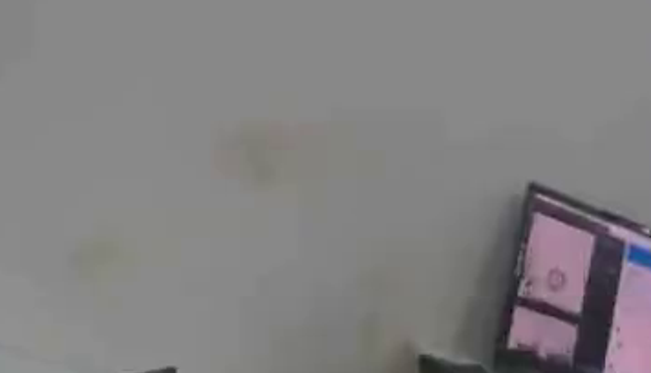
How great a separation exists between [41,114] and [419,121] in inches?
17.98

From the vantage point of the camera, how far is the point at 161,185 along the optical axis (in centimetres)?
69.5

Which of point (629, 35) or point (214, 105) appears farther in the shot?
point (629, 35)

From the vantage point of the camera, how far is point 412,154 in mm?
784

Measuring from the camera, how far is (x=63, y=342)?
677mm

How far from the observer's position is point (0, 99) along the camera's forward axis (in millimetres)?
636

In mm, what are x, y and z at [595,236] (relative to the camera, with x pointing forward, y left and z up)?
(864, -375, -72)

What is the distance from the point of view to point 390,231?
788mm

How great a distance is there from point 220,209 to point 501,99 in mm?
396

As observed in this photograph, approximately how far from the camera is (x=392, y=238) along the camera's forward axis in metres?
0.789

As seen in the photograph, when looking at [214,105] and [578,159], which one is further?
[578,159]

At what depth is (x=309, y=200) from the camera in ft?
2.463

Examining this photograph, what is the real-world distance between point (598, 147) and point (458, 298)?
291mm

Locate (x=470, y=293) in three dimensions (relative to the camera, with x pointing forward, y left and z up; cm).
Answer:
(83.4, -19.8, -14.8)

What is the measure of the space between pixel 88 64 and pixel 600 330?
2.461ft

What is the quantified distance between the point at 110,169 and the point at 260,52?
0.730ft

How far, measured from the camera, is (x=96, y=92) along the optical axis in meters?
0.663

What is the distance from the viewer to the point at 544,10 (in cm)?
81.7

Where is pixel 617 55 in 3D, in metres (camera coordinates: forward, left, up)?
(0.862, -0.395, 0.176)

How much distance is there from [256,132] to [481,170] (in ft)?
1.013
